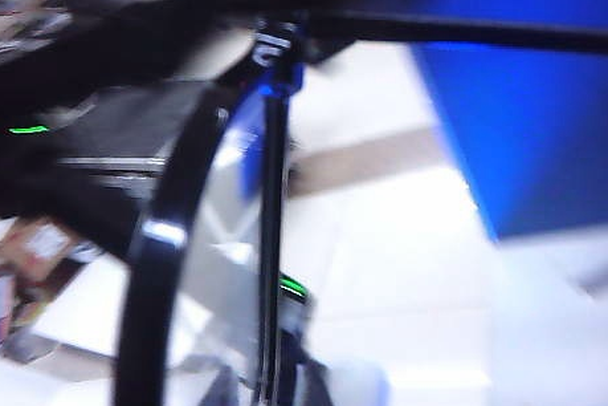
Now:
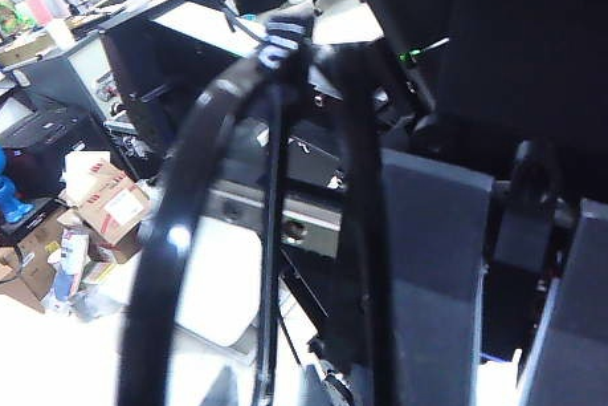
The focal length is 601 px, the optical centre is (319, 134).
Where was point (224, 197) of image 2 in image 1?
moved
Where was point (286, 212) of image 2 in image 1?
moved
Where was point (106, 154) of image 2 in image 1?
hidden
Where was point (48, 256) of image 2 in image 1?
out of view
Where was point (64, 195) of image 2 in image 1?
out of view
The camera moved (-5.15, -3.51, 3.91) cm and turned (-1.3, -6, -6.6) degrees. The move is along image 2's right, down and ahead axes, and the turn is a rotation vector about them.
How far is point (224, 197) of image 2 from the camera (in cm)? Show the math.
Same point in image 1: it moved, so can't triangulate
Estimated depth: about 15.6 cm
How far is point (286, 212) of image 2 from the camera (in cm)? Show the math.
Same point in image 1: it moved, so can't triangulate
Estimated depth: about 14.6 cm
